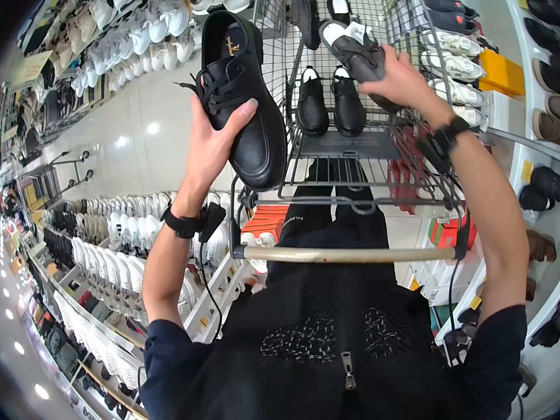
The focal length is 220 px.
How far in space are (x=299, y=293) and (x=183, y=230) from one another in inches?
7.78

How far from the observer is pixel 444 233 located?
1051mm

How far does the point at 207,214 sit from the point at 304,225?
13.07 inches

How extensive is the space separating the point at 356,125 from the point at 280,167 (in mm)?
402

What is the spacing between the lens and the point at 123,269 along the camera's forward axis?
30.59 inches

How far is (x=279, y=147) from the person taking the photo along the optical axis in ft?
0.96

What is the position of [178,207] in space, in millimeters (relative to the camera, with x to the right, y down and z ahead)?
(-147, -4, 287)

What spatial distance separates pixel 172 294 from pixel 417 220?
181.8cm

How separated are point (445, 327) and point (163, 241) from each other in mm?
1407

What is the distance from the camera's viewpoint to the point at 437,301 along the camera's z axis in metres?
1.05

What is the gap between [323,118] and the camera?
0.60 meters

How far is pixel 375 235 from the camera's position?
54.1 centimetres

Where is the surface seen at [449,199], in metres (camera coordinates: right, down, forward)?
(0.353, -0.022, 0.348)

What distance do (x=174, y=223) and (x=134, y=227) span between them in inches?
50.19

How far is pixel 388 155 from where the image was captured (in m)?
0.49

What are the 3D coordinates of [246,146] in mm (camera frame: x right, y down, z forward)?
(-46, -85, 280)

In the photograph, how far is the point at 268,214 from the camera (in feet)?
4.32

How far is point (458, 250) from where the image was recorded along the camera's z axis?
1.124 ft
